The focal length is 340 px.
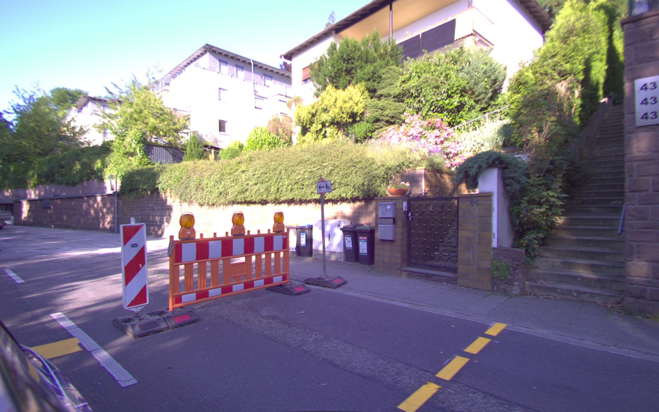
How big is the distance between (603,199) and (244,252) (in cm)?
960

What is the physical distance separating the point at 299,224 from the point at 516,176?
5.79 m

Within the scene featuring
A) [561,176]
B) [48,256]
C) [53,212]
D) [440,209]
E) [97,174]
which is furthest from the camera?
[53,212]

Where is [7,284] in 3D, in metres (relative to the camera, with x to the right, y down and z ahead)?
(-6.37, 1.56, 6.88)

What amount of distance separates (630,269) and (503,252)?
177cm

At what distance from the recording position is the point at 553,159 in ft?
20.2

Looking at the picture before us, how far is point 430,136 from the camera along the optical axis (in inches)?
375

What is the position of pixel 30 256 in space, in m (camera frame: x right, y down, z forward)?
(-9.69, 1.67, 11.28)

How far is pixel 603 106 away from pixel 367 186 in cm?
1063

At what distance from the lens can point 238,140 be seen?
3208 cm

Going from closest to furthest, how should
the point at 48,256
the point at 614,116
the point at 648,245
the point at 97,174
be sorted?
the point at 648,245
the point at 48,256
the point at 614,116
the point at 97,174

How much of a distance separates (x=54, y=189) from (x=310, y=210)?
2928 centimetres

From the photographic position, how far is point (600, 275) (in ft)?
17.2

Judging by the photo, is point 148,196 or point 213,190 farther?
point 148,196

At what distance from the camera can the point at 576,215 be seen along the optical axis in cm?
667

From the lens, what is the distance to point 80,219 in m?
24.2

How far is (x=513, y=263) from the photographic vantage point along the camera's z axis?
218 inches

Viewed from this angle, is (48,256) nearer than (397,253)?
No

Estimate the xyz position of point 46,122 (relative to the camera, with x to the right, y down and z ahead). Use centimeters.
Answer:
(-2572, -743, 3171)

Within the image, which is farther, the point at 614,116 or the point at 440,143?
the point at 614,116

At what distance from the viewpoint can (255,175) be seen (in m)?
11.6

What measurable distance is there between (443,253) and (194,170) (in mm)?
11646

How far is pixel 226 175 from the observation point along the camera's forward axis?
13.0m
